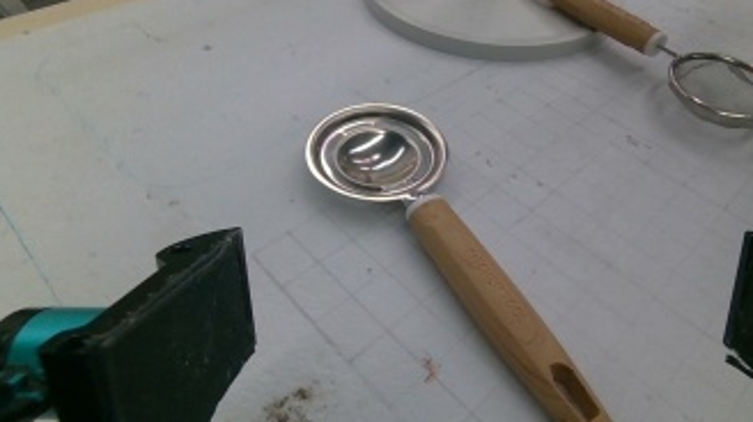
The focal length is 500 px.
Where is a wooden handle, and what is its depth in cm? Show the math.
Pixel: (503, 315)
Edge pixels: (487, 337), (529, 306)
Apparent size = √((529 - 487)² + (337 - 306)²) = 52 px
Real size ≈ 2.1 cm
Depth = focal length · real size / apparent size = 500 · 2.1 / 52 = 20.2 cm
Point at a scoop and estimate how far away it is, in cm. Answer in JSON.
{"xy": [375, 145], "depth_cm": 26.2}
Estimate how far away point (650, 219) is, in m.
0.257
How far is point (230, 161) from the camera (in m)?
0.265
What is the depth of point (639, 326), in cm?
21.6
